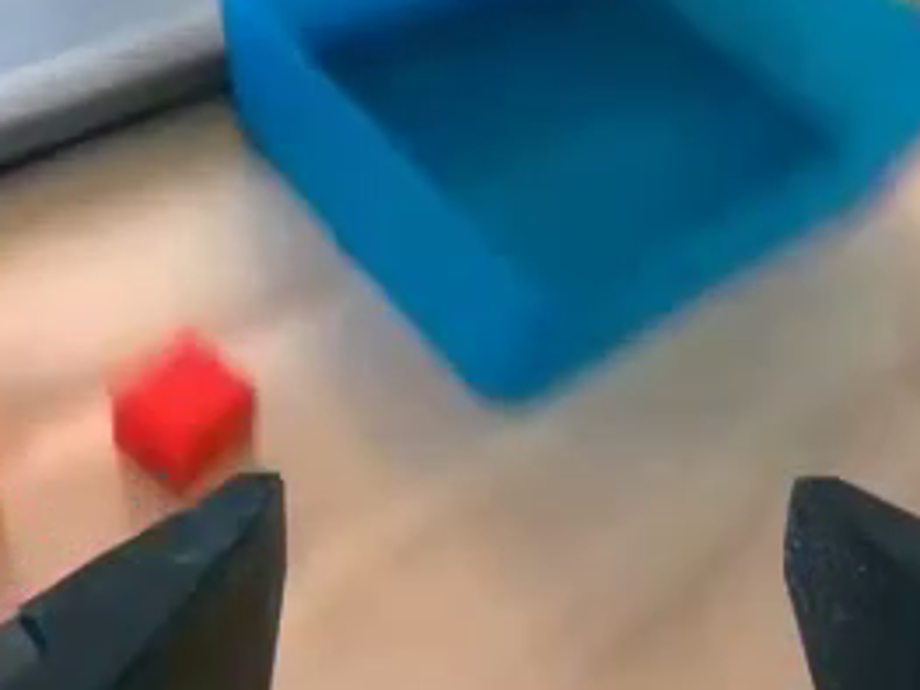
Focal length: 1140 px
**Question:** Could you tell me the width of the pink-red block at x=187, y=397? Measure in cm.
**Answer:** about 4.0cm

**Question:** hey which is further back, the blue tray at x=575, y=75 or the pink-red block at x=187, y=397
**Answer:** the blue tray

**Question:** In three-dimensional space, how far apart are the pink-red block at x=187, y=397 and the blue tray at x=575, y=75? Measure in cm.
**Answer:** about 25.2cm

